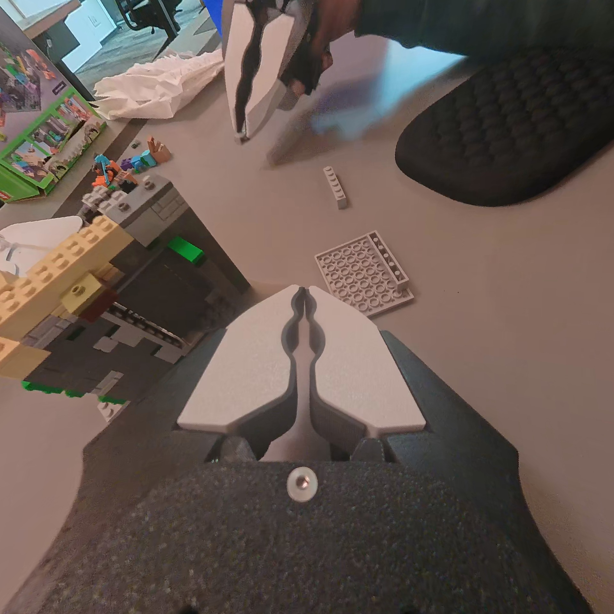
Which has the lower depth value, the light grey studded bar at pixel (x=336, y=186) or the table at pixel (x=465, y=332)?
The table
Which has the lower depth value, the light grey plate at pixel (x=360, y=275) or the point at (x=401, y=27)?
The light grey plate at pixel (x=360, y=275)
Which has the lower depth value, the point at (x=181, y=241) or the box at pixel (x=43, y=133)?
The point at (x=181, y=241)
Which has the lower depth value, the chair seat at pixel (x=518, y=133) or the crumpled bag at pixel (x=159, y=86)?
The chair seat
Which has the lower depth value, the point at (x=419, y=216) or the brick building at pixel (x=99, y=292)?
The brick building at pixel (x=99, y=292)
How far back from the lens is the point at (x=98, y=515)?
4.7 centimetres
